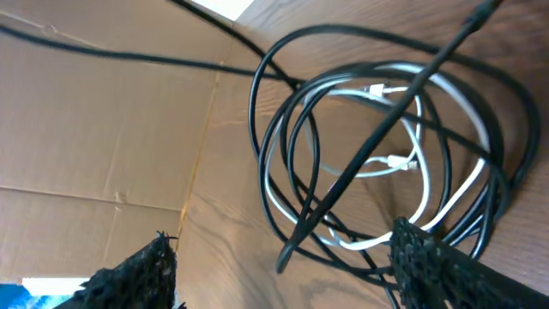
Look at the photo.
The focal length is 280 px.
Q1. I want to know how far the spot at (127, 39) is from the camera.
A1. ~0.723m.

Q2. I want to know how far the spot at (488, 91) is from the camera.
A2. ~0.192m.

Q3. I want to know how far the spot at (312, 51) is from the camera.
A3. ~0.406m.

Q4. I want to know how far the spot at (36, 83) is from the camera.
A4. ~0.641m.

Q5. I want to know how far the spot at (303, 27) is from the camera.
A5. ~0.451m.

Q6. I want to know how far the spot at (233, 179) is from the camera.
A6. ~0.553m.

